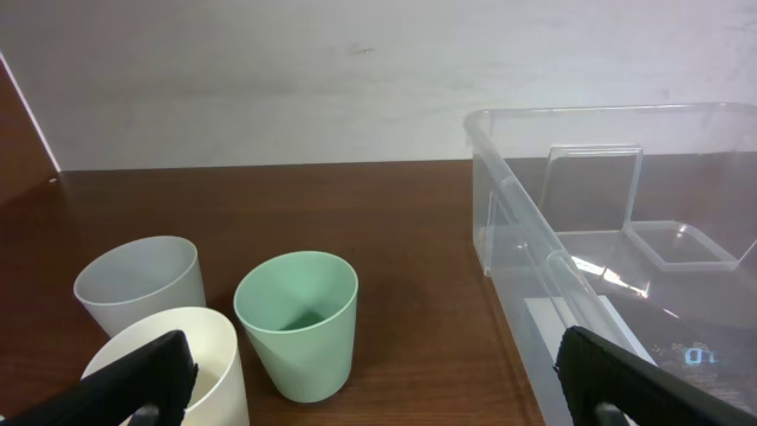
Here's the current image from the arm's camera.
What vertical direction in the picture is the green cup from the container @ (x=616, y=194), up or down? Return JSON.
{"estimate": "down"}
State whether the green cup lies to the right or left of the container @ (x=616, y=194) as seen in the image. Return JSON.
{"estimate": "left"}
Would a 11 cm advance of the gripper push its fingertips past the spot where they're even with the green cup? Return JSON.
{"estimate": false}
